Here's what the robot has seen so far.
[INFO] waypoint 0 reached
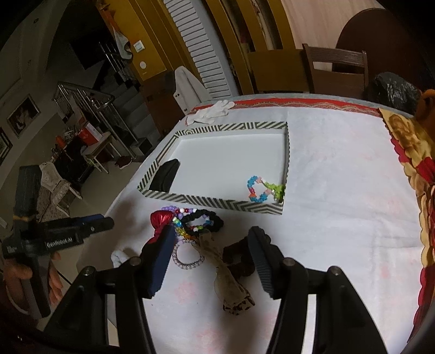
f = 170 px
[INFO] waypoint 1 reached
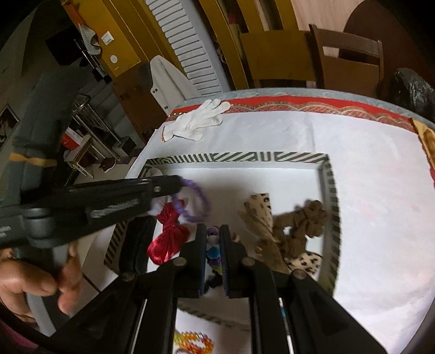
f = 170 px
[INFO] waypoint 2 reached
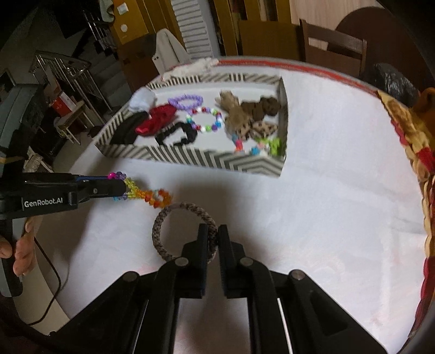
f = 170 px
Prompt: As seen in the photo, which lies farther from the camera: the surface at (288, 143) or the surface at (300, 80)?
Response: the surface at (300, 80)

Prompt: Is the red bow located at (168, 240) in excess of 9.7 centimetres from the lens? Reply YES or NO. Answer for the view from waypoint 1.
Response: YES

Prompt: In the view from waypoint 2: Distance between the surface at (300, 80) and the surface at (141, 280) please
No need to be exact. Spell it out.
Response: forty-eight centimetres

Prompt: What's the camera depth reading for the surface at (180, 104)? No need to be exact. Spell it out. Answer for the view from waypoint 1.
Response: fifty-one centimetres

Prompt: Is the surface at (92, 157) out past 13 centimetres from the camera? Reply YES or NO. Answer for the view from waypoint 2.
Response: YES

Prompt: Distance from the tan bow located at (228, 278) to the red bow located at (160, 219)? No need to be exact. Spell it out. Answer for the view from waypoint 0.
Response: seventeen centimetres

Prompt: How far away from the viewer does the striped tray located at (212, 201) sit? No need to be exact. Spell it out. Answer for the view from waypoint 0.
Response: twenty-nine centimetres

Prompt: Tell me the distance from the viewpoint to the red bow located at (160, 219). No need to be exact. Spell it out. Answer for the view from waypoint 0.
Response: thirty-one centimetres

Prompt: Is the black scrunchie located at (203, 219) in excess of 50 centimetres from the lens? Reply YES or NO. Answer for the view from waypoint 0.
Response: NO

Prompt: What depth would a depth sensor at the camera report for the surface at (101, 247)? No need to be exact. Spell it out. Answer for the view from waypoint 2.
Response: nineteen centimetres

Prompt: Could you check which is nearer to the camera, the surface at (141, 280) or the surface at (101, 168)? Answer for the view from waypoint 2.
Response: the surface at (141, 280)

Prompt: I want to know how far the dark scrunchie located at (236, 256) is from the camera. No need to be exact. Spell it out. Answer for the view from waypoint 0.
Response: twenty-three centimetres

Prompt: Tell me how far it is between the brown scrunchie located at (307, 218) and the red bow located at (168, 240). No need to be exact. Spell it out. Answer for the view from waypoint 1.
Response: nineteen centimetres

